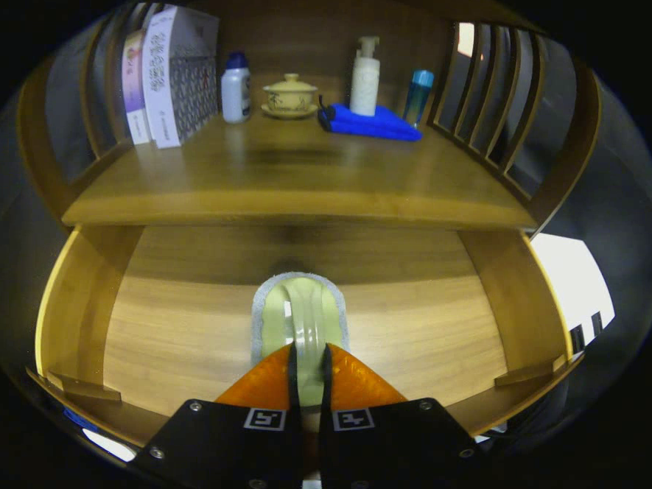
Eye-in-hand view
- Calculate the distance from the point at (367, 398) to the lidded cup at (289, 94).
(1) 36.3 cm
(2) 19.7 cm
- 1
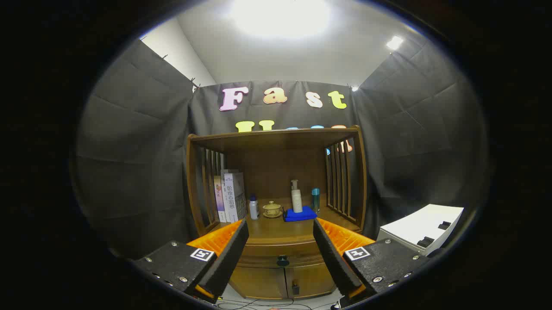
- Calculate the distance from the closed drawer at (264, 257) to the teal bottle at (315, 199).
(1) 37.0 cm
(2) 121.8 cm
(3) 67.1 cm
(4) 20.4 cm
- 1
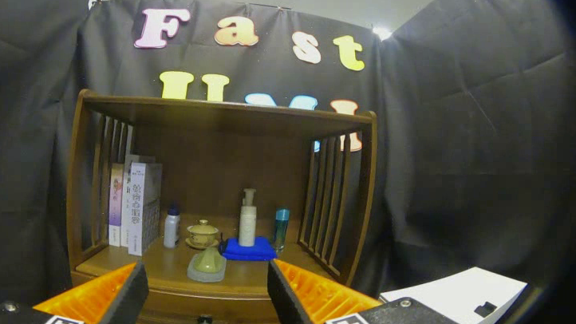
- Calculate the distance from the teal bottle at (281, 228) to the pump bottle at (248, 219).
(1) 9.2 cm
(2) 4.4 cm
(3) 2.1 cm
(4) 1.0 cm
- 1
